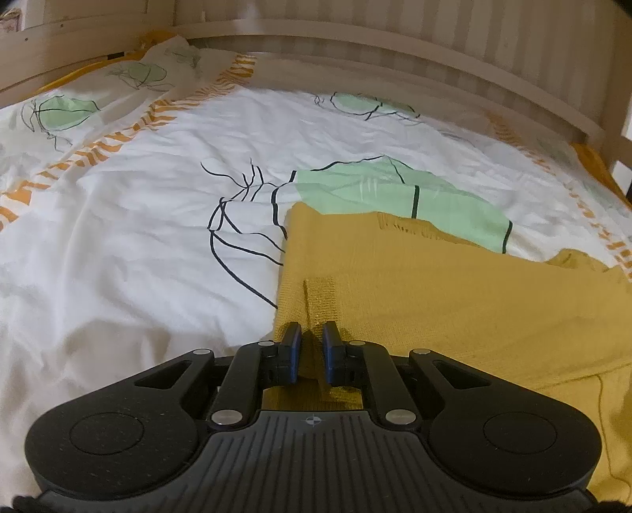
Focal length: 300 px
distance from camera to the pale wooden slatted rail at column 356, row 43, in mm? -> 799 mm
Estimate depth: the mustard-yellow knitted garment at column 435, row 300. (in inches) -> 6.5 in
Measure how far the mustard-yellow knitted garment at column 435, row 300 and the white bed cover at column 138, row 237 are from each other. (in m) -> 0.199 m
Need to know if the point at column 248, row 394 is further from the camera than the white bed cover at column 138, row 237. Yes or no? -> no
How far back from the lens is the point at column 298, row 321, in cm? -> 14.4 cm
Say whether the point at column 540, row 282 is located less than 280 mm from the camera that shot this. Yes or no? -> yes
